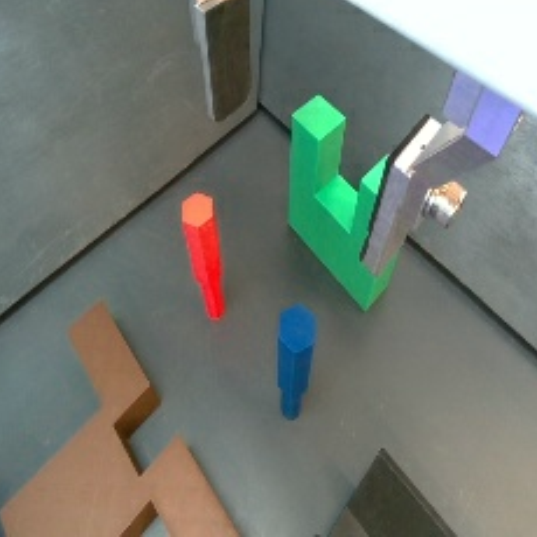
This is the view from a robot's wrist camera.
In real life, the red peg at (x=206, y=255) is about 9.8 cm long.
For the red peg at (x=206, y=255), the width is 2.1 cm.
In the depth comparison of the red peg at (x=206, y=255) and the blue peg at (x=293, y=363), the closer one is the blue peg.
